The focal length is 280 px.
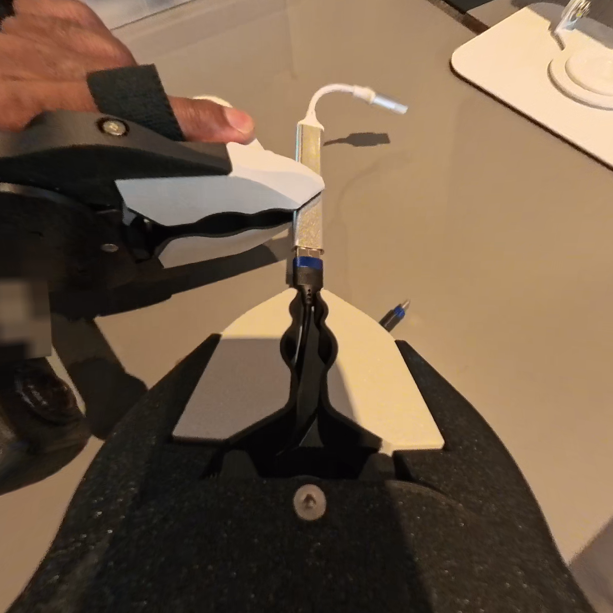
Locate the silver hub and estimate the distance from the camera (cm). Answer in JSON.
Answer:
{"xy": [309, 207], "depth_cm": 14.2}

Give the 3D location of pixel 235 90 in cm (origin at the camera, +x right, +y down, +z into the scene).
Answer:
(-6.8, -20.5, 26.4)

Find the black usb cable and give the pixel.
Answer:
(309, 278)

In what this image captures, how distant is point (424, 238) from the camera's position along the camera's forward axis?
0.201 metres

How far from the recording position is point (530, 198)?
0.212 meters

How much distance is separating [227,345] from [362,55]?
1.098ft

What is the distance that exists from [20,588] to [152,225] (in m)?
0.186

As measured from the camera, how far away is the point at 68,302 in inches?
7.40

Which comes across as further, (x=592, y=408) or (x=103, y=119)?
(x=592, y=408)

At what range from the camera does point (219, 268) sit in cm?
19.6

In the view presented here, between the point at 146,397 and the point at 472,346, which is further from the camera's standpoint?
the point at 472,346

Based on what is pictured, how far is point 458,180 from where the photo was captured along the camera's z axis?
0.721ft

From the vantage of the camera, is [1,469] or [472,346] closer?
[1,469]

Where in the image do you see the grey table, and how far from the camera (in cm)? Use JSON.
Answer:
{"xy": [478, 264], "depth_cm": 19.2}

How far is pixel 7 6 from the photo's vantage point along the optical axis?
0.372ft

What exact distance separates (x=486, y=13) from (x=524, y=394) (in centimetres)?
39.9

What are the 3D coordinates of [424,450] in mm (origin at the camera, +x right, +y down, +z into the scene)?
(27, 33, 63)

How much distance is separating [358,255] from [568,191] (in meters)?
0.173

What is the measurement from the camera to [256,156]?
0.381 feet

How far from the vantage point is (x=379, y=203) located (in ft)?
0.699
